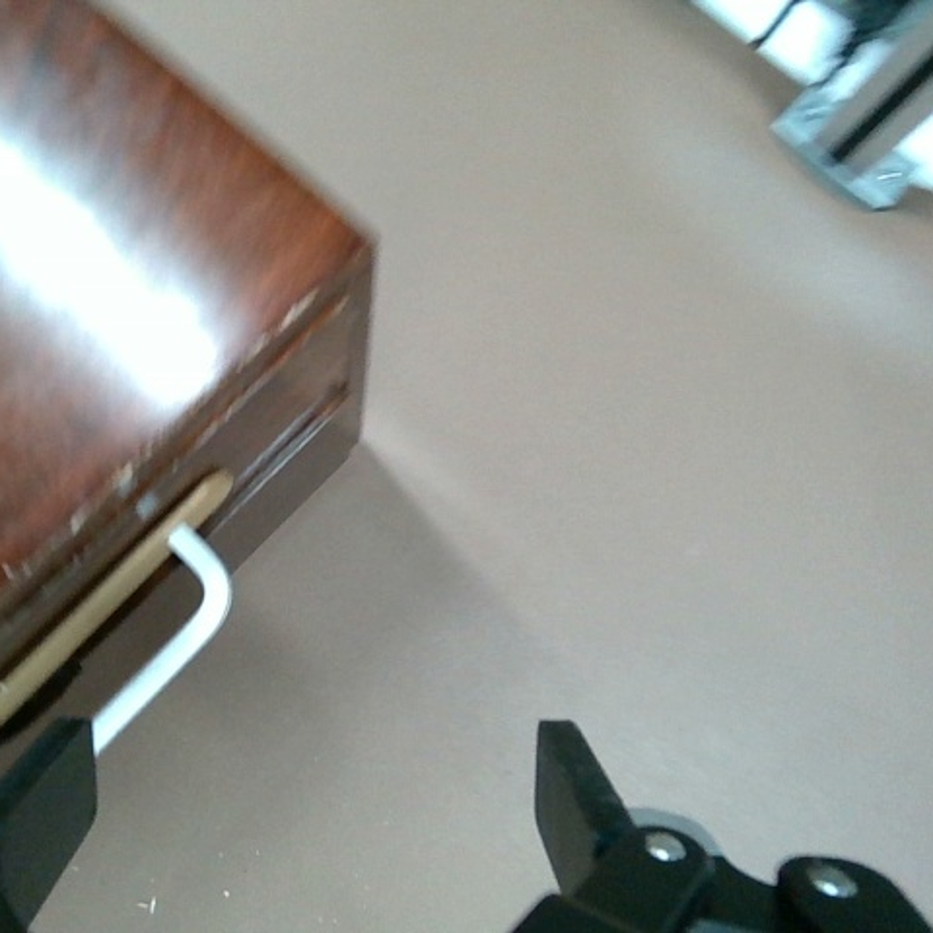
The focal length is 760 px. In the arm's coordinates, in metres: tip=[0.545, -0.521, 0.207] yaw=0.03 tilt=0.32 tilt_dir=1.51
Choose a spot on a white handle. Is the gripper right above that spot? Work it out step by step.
White handle: at (189, 545)
Where the gripper would land: (330, 698)
Error right in the picture ≈ -0.041 m
Error up in the picture ≈ 0.056 m
Picture right, in the arm's axes = (cos(yaw), sin(yaw)) = (cos(0.03), sin(0.03)) = (1.000, 0.030)
Picture up, in the arm's axes = (-sin(yaw), cos(yaw)) = (-0.030, 1.000)
Move = error right × picture right + error up × picture up = -0.041 × (1.000, 0.030) + 0.056 × (-0.030, 1.000) = (-0.043, 0.055) m
Goal = tip + move = (0.545, -0.521) + (-0.043, 0.055) = (0.502, -0.466) m
Distance to move = √((-0.043)² + 0.055²) = 0.070 m
Lined up (within 0.02 m)? 0.070 ≥ 0.02, so no
